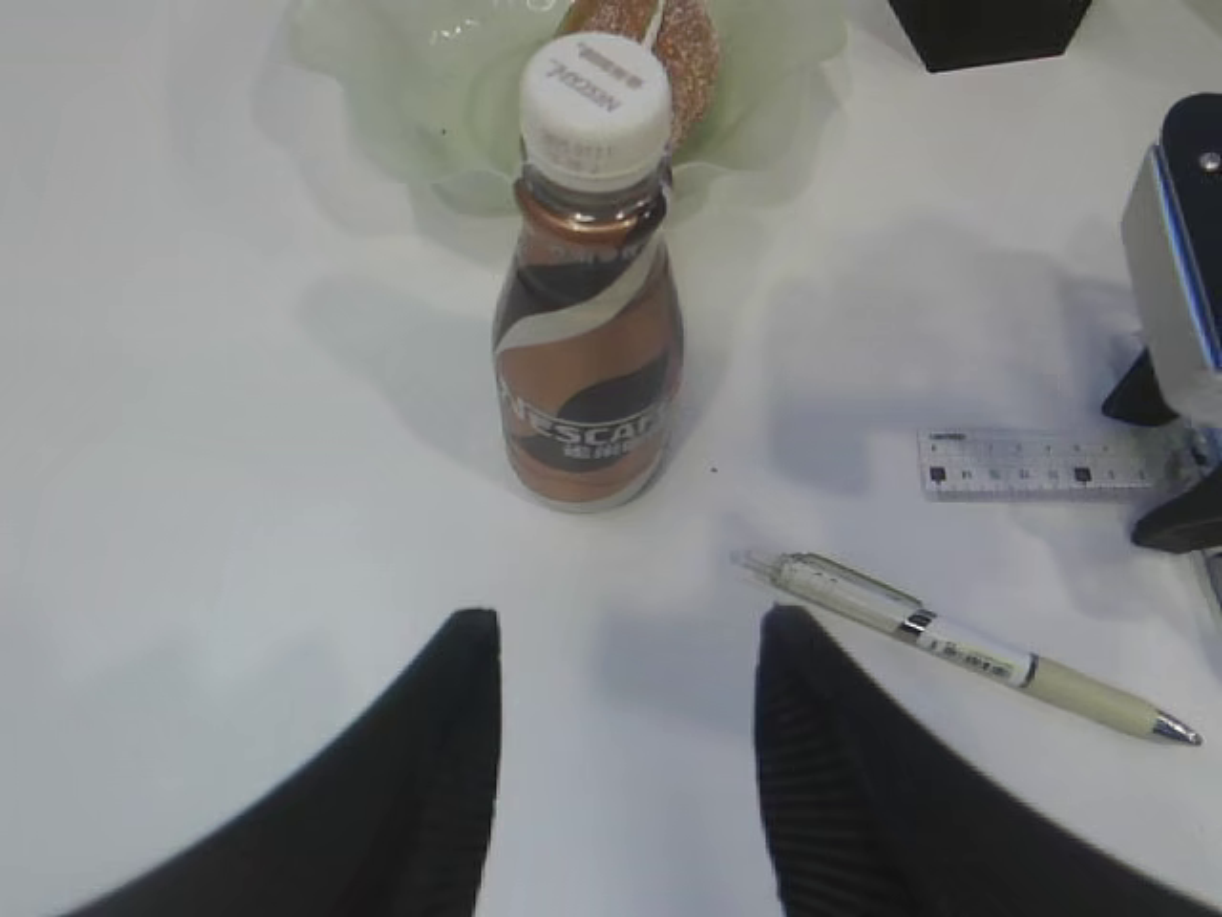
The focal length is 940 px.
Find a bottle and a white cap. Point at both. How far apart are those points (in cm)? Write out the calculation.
Bottle: at (587, 329), depth: about 24.0 cm
White cap: at (596, 86), depth: about 19.5 cm
Difference in the image plane: about 4.6 cm
Depth difference = 24.0 - 19.5 = 4.5 cm
Total distance = sqrt(difference in the image plane^2 + depth difference^2) = sqrt(4.6^2 + 4.5^2) = 6.4 cm
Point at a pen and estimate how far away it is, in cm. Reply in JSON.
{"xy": [808, 577], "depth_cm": 31.1}
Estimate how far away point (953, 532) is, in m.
0.330
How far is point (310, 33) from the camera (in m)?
0.368
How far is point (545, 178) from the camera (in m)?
0.206
